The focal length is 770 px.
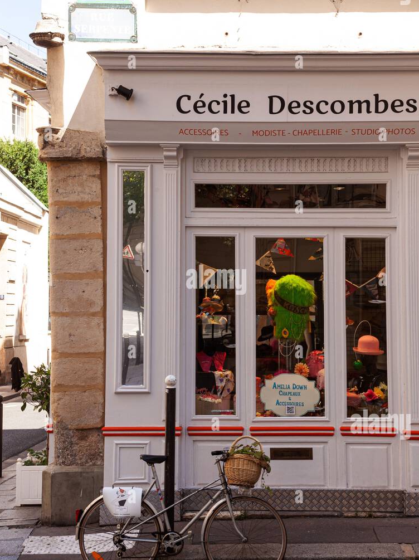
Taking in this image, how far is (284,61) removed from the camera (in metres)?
7.45

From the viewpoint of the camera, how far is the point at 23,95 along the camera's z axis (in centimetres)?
4456

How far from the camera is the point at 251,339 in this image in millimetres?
7778

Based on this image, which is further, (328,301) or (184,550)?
(328,301)

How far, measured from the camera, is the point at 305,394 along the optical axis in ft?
25.4

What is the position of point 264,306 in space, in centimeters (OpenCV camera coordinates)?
(56, 27, 785)

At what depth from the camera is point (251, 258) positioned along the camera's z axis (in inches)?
309

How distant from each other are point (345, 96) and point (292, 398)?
118 inches

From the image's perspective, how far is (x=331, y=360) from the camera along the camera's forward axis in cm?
774

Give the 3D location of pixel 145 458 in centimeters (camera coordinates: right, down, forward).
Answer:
(-51, 141, 604)

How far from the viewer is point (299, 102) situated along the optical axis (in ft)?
24.6

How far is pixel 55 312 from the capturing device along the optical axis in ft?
25.2

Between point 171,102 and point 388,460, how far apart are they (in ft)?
13.4

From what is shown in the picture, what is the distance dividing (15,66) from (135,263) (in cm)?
3810

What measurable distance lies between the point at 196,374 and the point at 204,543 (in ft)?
7.05

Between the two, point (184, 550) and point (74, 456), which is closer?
point (184, 550)

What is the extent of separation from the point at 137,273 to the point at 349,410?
98.8 inches

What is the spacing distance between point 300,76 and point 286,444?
3.59m

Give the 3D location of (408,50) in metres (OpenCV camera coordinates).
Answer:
(1.95, -2.25, 7.64)

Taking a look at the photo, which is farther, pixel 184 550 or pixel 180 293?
pixel 180 293

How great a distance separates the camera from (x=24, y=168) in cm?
3847
